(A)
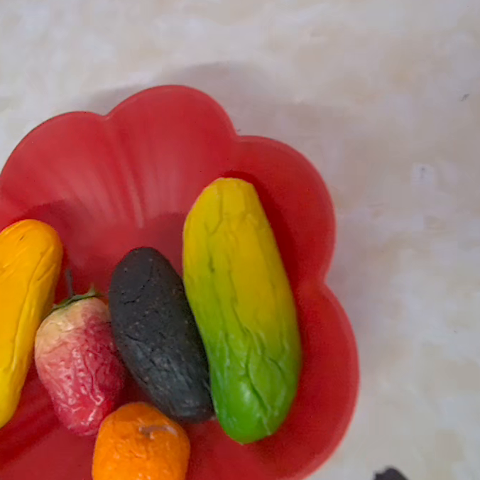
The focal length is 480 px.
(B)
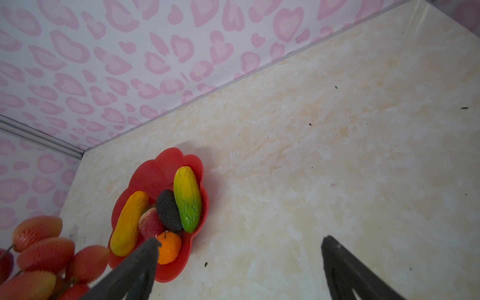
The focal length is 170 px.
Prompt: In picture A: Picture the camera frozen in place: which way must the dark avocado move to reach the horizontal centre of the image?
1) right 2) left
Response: 1

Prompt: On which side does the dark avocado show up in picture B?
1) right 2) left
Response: 2

